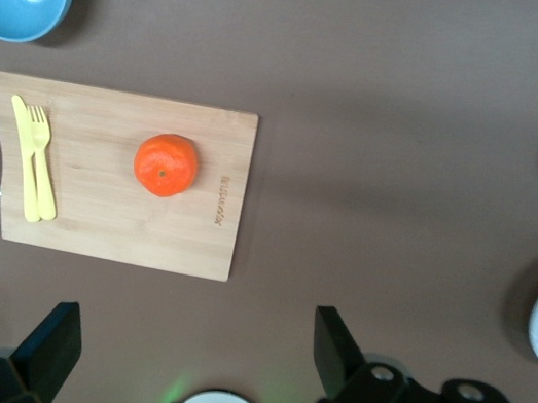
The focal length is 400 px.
Q1. In the wrist-mounted camera's picture, how far above or below the tool's aim does the orange at (166, 157) appear in cm? Return JSON. Positive means down.
A1. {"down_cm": -5.9}

Q2. How far should I advance the hand so its fingertips are level with the cutting board at (111, 219) in cm? Return JSON.
A2. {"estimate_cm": 38.0}

Q3. How far does the hand have to reach forward to get level with the orange at (166, 157) in cm? Return JSON.
A3. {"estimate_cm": 29.3}

Q4. Is the orange at (166, 157) sitting left or right of the fingertips? Return JSON.
A4. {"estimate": "left"}

Q5. How big is the sideways gap from the hand to the cutting board at (111, 219), and which way in cm? Return JSON. Count right as positive.
A5. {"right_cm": -14.3}

